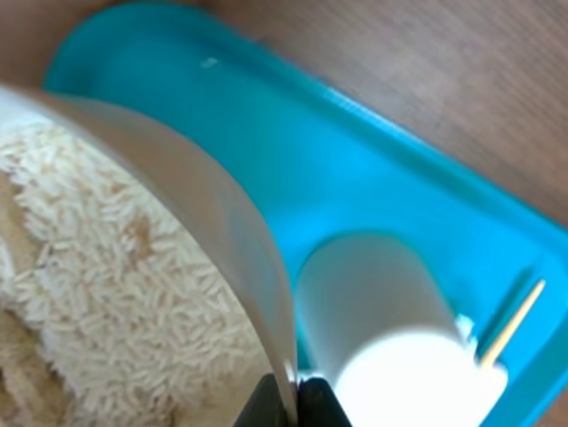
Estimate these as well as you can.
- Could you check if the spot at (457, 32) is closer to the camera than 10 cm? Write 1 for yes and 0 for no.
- 0
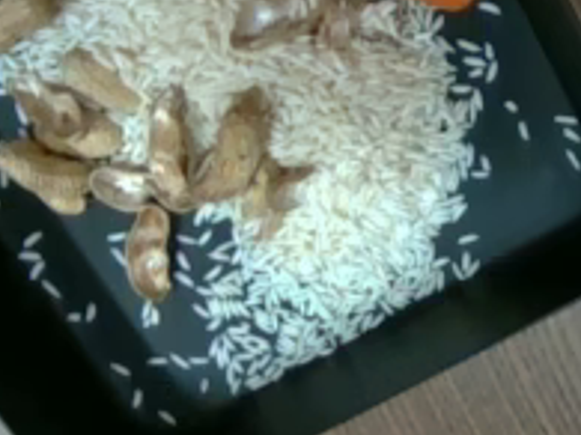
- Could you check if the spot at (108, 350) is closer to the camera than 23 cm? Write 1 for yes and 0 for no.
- 0
